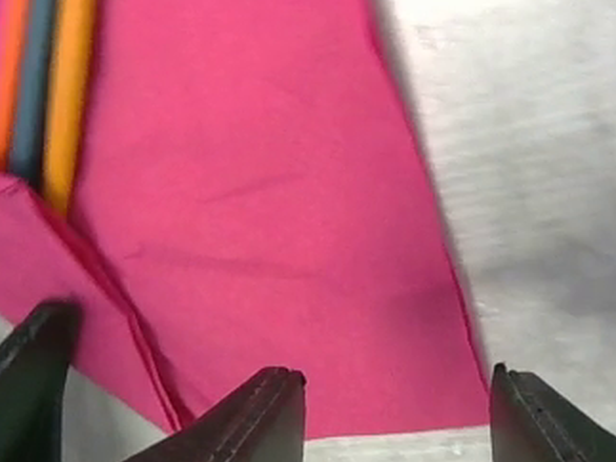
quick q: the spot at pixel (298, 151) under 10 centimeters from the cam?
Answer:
nope
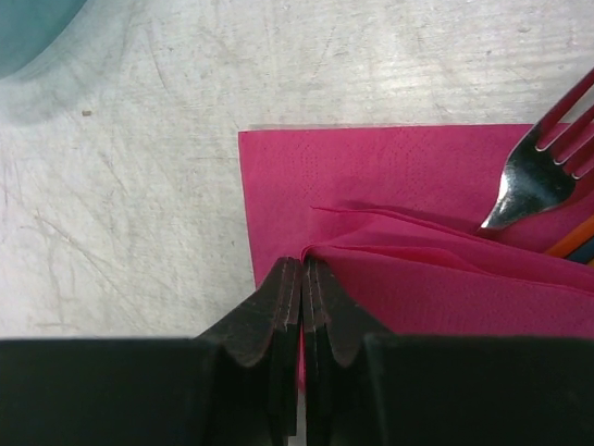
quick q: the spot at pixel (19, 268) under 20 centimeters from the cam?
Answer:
nope
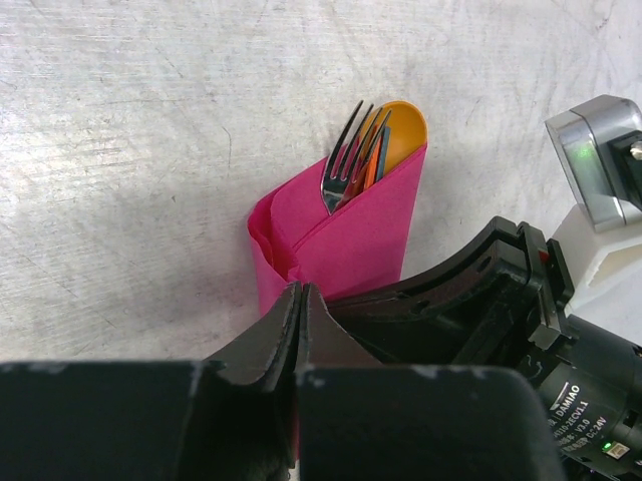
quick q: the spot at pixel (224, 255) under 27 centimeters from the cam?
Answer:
yep
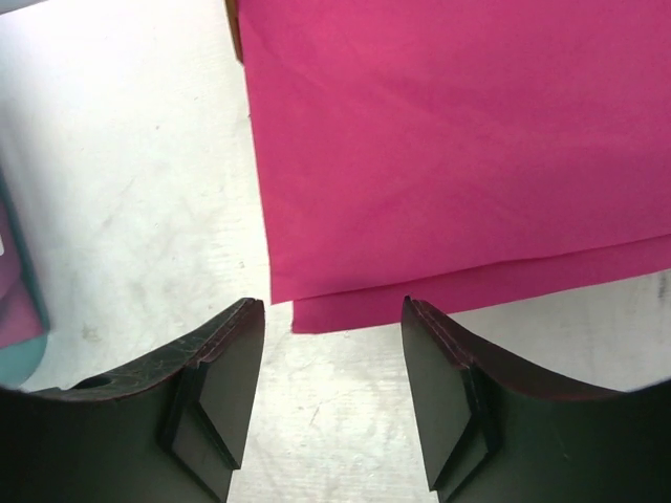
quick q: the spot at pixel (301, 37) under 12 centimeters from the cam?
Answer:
nope
